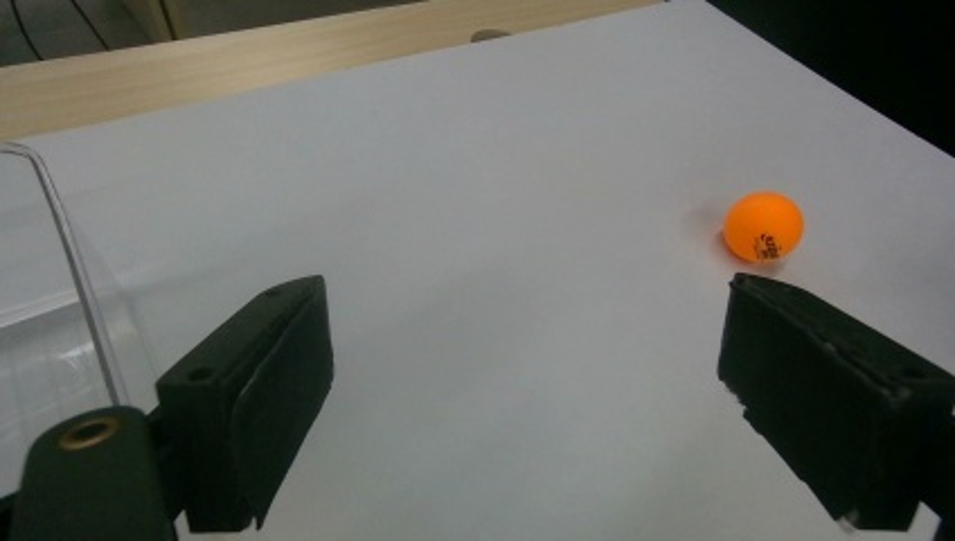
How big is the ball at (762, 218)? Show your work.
Actual size: about 3.9 cm
Opposite edges: (762, 192), (762, 262)
Size in the image = 262 - 192 = 70 px
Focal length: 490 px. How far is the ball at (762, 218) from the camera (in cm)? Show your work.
Depth = focal length * actual size / size in the image = 490 * 3.9 / 70 = 27.3 cm
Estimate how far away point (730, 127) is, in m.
0.372
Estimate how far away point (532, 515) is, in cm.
18.6
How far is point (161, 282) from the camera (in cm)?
21.3
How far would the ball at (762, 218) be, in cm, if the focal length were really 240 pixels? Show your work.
Depth = focal length * actual size / size in the image = 240 * 3.9 / 70 = 13.4 cm
